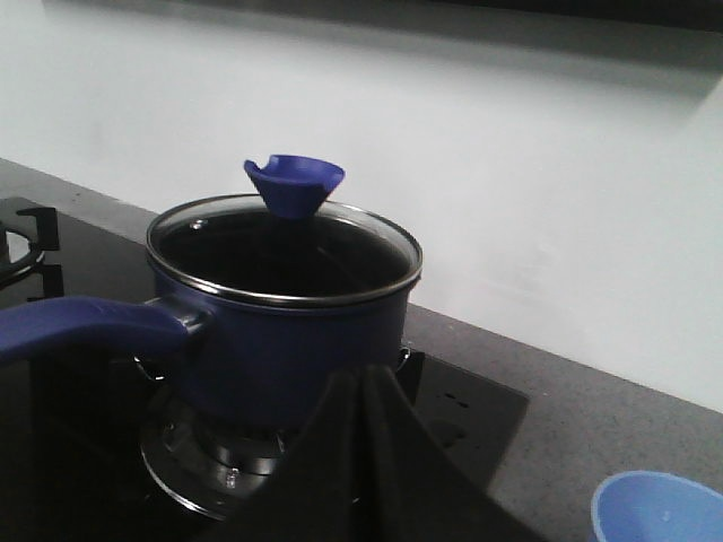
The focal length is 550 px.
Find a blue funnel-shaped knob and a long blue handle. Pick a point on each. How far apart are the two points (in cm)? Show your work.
Blue funnel-shaped knob: at (295, 185), depth ~ 31.1 cm
Long blue handle: at (34, 328), depth ~ 20.9 cm
Difference across the image ~ 10.9 cm
Depth difference = 31.1 - 20.9 = 10.2 cm
Total distance = sqrt(difference across the image**2 + depth difference**2) = sqrt(10.9**2 + 10.2**2) = 14.9 cm
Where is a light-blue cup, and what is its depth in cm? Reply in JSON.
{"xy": [638, 505], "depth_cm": 26.4}
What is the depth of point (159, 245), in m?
0.313
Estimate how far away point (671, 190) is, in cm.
47.3
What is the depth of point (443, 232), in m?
0.579
